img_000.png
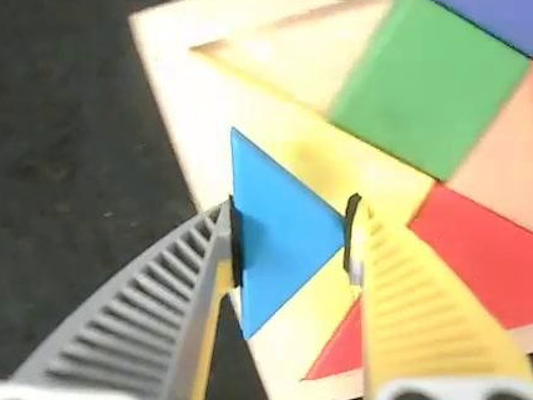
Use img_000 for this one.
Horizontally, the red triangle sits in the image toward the right.
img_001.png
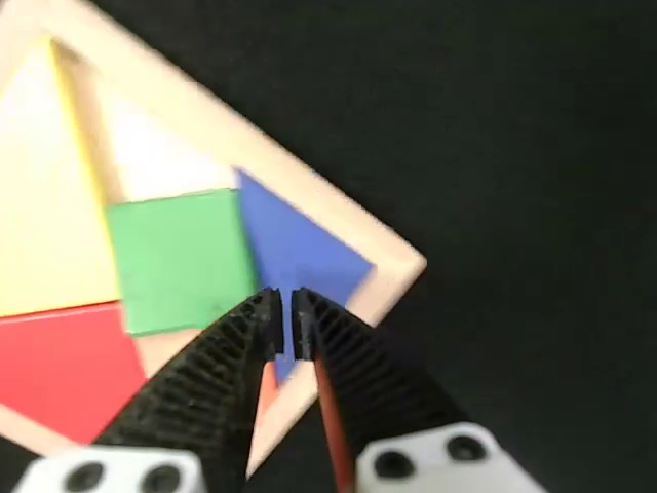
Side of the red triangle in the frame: left.
